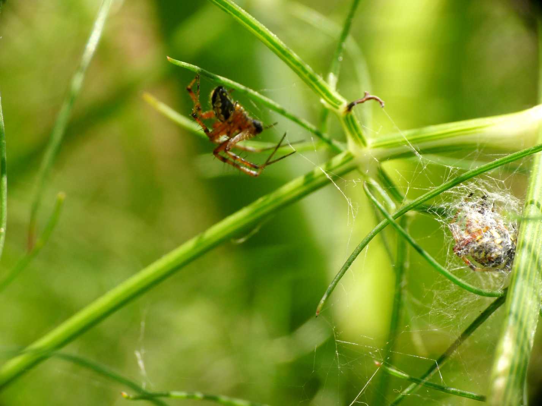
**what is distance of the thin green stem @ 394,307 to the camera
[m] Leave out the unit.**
0.052

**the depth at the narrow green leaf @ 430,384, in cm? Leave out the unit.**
4.5

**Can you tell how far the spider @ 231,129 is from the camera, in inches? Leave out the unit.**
2.2

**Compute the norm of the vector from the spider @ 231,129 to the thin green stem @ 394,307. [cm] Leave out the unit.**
2.2

